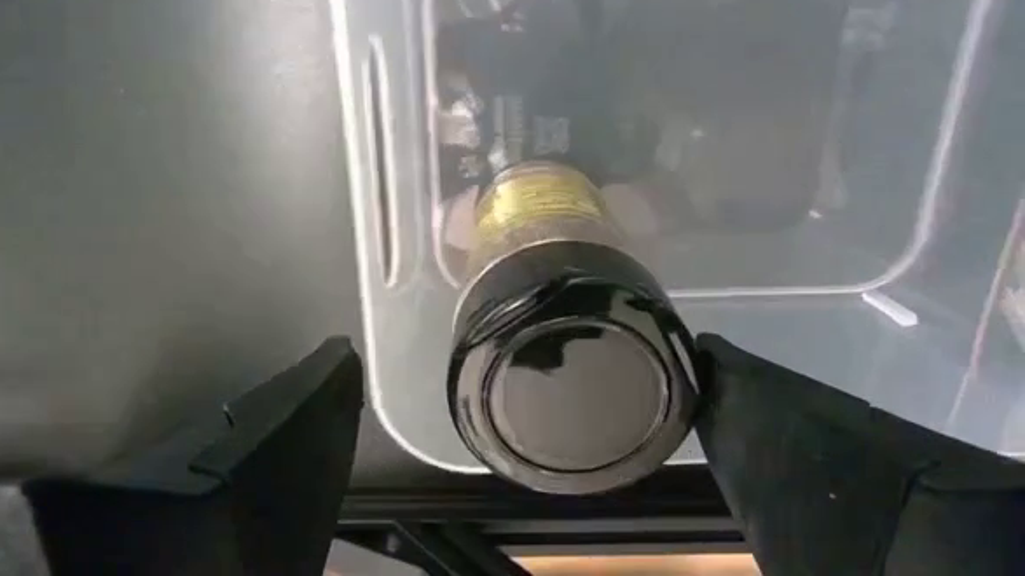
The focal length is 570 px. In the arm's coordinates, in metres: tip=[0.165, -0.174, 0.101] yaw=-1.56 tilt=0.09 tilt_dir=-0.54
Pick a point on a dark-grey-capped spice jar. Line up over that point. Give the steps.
Dark-grey-capped spice jar: at (568, 367)
Going straight down, the gripper lands at: (523, 365)
Gap right in the image ≈ 0.006 m
Gap up in the image ≈ 0.006 m
Image right, in the arm's axes = (cos(yaw), sin(yaw)) = (cos(-1.56), sin(-1.56)) = (0.011, -1.000)
Image up, in the arm's axes = (-sin(yaw), cos(yaw)) = (1.000, 0.011)
Move = gap right · image right + gap up · image up = 0.006 · (0.011, -1.000) + 0.006 · (1.000, 0.011) = (0.006, -0.006) m
Goal = tip + move = (0.165, -0.174) + (0.006, -0.006) = (0.171, -0.180) m
Length of the move = √(0.006² + (-0.006)²) = 0.008 m
Lined up before the move (within 0.02 m)? 0.008 < 0.02, so yes
